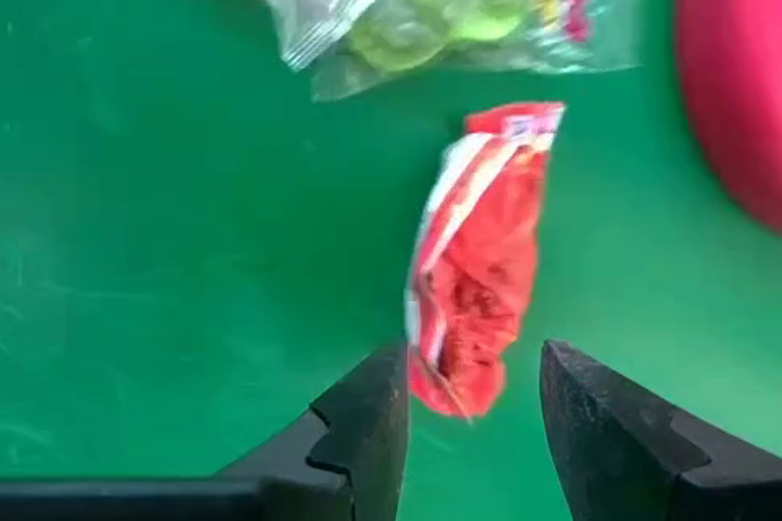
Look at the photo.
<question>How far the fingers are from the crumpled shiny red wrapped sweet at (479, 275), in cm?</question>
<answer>2.6</answer>
